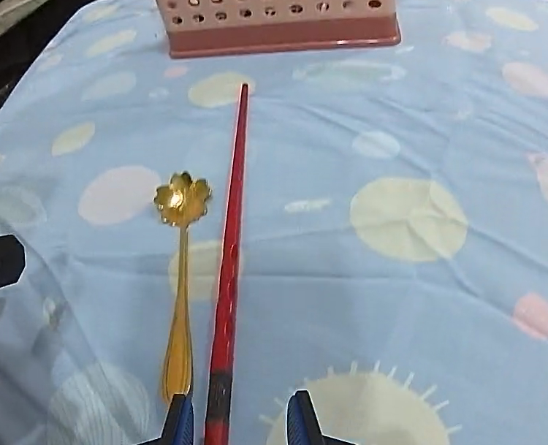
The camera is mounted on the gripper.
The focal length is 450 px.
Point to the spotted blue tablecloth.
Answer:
<492, 318>
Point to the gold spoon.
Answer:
<179, 274>
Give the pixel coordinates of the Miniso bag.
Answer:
I don't see a Miniso bag.
